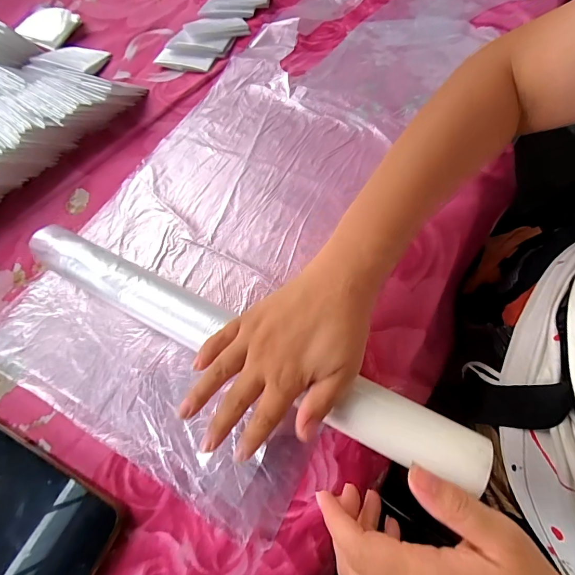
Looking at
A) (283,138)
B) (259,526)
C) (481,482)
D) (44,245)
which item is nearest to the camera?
(481,482)

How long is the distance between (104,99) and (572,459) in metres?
0.56

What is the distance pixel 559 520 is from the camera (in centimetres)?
26.0

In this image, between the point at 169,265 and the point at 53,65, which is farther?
the point at 53,65

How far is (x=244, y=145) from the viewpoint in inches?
15.37

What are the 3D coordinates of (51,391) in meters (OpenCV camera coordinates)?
(-0.192, 0.082, 0.313)

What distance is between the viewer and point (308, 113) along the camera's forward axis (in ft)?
1.28

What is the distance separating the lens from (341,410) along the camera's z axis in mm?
248

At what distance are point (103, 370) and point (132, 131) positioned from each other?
28.4 centimetres

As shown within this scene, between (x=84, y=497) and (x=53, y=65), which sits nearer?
(x=84, y=497)

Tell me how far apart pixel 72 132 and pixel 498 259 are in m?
0.52

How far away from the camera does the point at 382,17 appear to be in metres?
0.44

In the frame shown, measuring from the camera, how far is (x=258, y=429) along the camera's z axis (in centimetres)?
24.4

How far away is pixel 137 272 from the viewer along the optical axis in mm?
312

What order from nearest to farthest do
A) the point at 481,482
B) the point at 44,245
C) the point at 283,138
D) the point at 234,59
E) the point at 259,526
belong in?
1. the point at 481,482
2. the point at 259,526
3. the point at 44,245
4. the point at 283,138
5. the point at 234,59

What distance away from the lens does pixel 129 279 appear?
303 mm

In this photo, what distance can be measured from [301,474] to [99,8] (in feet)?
2.33

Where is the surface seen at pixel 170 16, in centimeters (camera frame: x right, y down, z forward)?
(-18.0, -41.8, 50.7)

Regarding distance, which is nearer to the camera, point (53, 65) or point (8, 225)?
point (8, 225)

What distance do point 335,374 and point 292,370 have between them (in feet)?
0.09

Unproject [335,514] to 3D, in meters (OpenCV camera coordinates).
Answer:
(0.029, 0.128, 0.212)

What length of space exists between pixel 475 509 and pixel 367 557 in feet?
0.20

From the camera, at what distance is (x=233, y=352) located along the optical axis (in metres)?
0.25
